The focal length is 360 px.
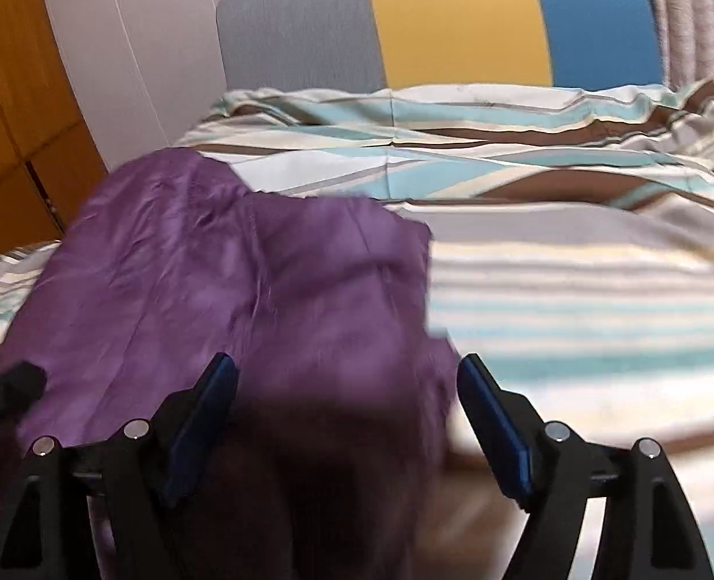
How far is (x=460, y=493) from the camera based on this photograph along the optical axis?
12.6cm

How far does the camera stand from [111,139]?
3.949 feet

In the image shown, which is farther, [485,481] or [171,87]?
[171,87]

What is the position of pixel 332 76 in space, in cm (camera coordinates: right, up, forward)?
(-5.0, 46.8, 68.0)

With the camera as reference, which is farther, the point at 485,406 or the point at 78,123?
the point at 78,123

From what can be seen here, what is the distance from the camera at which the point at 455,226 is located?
0.839 ft

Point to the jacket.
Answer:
(240, 276)

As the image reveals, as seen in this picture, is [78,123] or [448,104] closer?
[448,104]

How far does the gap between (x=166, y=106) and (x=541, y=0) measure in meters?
1.29

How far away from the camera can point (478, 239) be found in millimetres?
241

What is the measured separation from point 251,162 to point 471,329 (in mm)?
367

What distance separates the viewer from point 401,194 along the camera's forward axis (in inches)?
13.18

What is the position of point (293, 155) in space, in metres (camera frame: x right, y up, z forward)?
(-0.079, 0.169, 0.423)

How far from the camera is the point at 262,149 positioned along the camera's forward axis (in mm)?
534

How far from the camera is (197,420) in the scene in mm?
81

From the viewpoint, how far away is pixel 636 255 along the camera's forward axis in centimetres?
19.5

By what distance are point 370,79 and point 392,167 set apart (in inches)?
17.44

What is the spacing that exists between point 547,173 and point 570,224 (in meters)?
0.07
